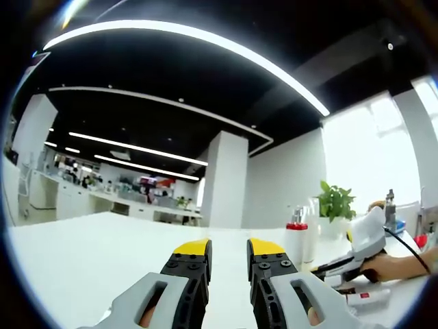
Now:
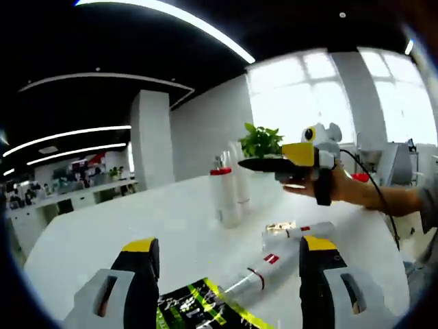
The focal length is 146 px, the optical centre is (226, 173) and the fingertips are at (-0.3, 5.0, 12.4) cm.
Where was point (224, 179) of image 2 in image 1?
[300, 236]
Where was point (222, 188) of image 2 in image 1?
[294, 244]
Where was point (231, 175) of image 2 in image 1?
[305, 232]
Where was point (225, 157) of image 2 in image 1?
[304, 212]
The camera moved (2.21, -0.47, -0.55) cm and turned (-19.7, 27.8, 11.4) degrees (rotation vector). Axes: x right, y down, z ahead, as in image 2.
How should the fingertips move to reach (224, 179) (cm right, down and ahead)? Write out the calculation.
In image 1: (300, 236)
Lens distortion: too large to triangulate
Depth by eye ≈ 29.2 cm
Right of the camera = (x - centre x) · depth / focal length = (224 - 226) · 29.2 / 146 = -0.4 cm
Down from the camera = (y - centre y) · depth / focal length = (179 - 173) · 29.2 / 146 = 1.2 cm
From the fingertips = (right, down, depth) - fingertips = (-0.4, 1.2, 29.2) - (-0.3, 5.0, 12.4) = (-0.1, -3.8, 16.8) cm
Between the fingers? no
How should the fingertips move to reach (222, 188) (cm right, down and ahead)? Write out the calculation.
In image 1: (294, 244)
Lens distortion: too large to triangulate
Depth by eye ≈ 29.3 cm
Right of the camera = (x - centre x) · depth / focal length = (222 - 226) · 29.3 / 146 = -0.8 cm
Down from the camera = (y - centre y) · depth / focal length = (188 - 173) · 29.3 / 146 = 3.0 cm
From the fingertips = (right, down, depth) - fingertips = (-0.8, 3.0, 29.3) - (-0.3, 5.0, 12.4) = (-0.5, -2.0, 16.9) cm
Between the fingers? no
